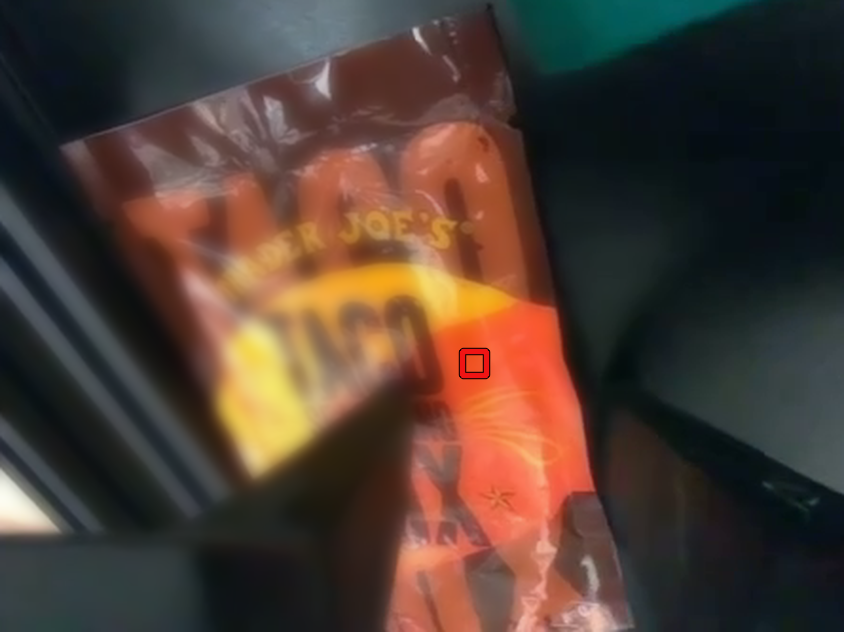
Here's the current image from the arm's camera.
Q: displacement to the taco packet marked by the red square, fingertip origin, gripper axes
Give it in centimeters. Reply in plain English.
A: For the tool tip to get to the taco packet marked by the red square, move it 0.6 cm to the left, 0.7 cm up and 0.1 cm forward.
